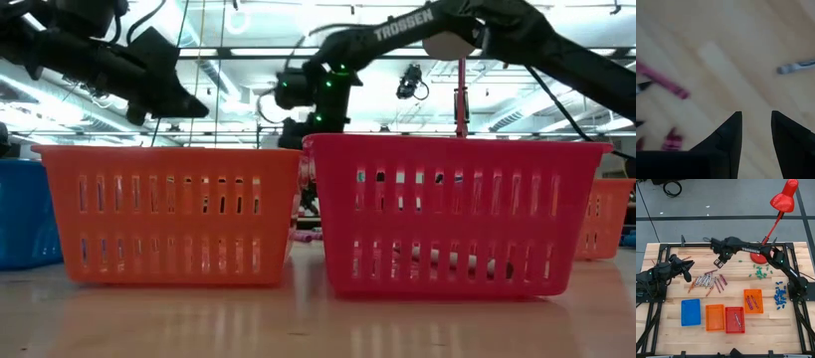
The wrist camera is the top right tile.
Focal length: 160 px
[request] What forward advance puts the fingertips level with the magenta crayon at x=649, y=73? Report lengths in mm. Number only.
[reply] 65
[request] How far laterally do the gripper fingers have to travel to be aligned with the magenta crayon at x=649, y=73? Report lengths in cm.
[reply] left: 10.5
